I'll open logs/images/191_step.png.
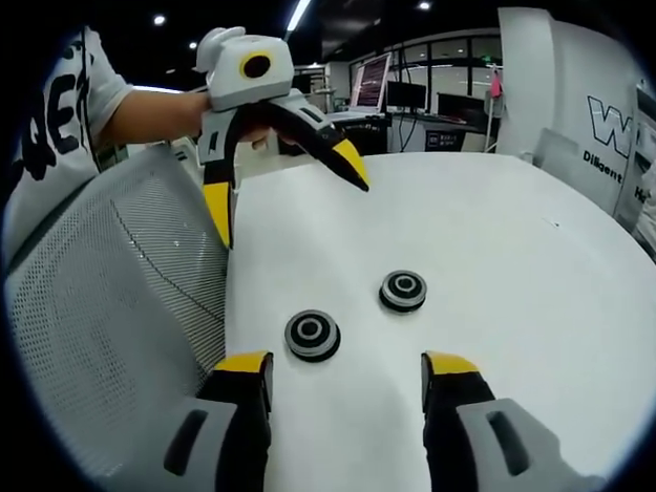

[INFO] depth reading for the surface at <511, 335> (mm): 142
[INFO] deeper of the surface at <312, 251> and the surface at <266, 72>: surface at <312, 251>
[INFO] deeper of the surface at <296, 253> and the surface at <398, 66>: surface at <398, 66>
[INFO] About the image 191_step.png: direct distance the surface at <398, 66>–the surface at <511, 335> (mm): 4826
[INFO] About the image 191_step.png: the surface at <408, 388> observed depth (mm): 131
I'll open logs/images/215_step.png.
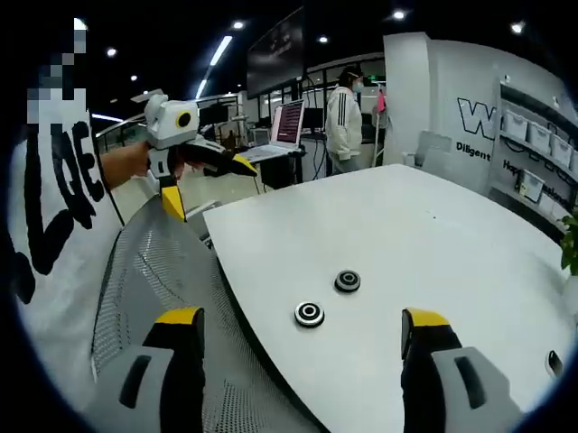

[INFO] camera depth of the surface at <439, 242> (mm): 398
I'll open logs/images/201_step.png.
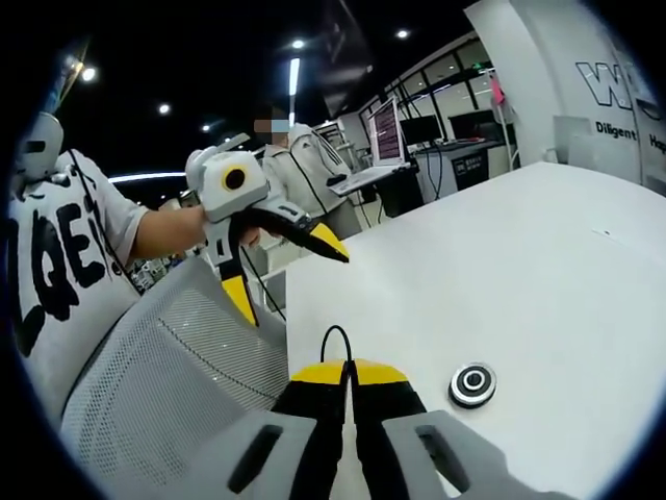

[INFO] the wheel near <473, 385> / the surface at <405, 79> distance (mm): 4887
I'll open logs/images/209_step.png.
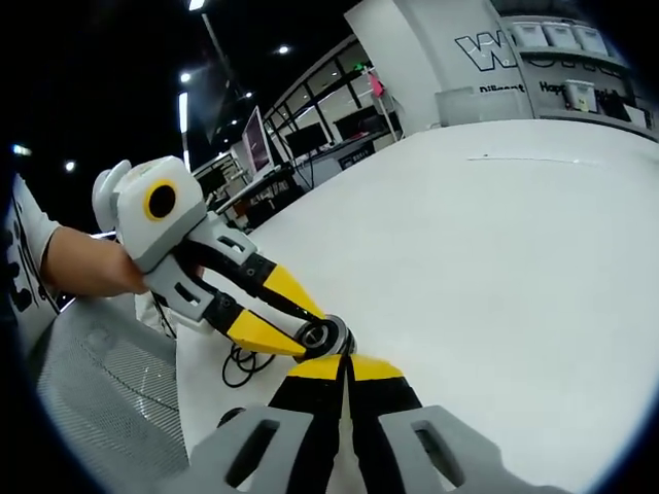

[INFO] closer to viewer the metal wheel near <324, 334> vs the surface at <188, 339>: metal wheel near <324, 334>
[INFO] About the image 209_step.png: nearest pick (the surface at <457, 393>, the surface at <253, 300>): surface at <457, 393>
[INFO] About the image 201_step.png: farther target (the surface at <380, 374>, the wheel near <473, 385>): wheel near <473, 385>
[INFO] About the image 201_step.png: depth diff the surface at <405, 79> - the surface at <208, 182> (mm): 3042
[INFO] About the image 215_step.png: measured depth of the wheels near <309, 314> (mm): 250
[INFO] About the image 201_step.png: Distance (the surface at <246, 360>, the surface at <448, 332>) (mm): 254
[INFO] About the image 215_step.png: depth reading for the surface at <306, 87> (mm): 3784
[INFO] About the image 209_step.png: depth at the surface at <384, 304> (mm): 159
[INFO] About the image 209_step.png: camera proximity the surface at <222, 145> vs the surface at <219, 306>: surface at <219, 306>
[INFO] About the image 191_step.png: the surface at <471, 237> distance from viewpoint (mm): 265
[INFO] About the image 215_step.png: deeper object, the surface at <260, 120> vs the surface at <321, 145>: surface at <260, 120>
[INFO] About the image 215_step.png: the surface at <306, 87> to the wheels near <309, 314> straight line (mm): 4876
